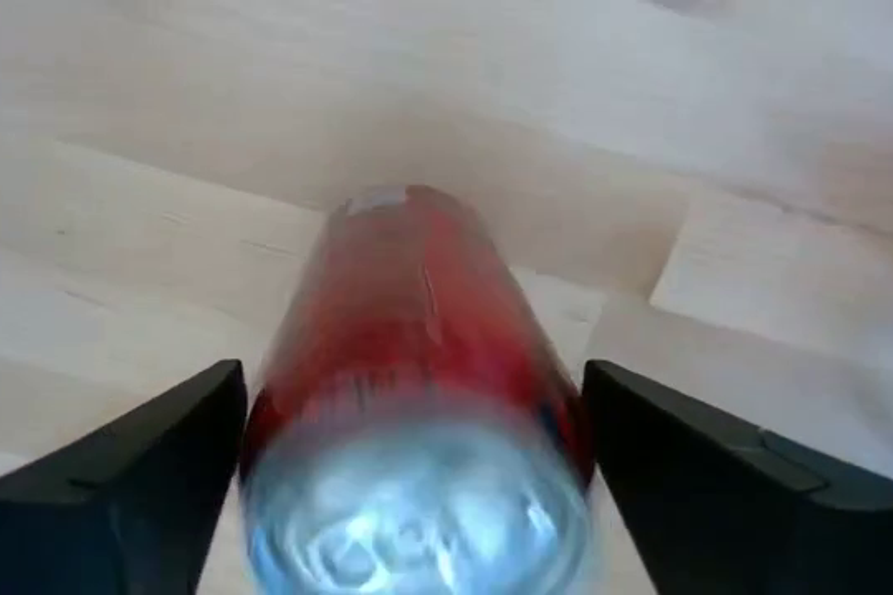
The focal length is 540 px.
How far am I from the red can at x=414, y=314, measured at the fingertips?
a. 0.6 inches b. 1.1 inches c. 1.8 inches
a.

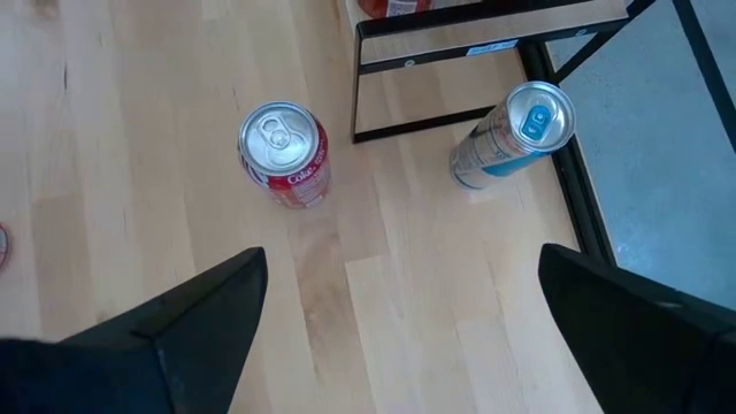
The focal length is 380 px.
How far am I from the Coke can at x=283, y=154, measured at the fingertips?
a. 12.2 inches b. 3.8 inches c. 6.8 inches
c.

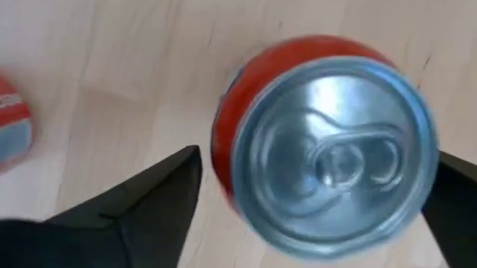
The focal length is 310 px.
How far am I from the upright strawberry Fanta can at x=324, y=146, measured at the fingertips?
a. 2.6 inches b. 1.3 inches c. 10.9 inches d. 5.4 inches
b.

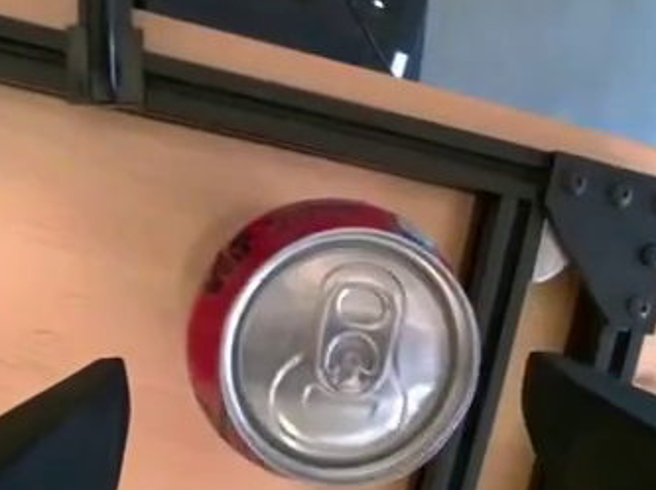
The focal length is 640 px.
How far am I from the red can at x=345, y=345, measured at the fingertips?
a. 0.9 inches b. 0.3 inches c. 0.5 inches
a.

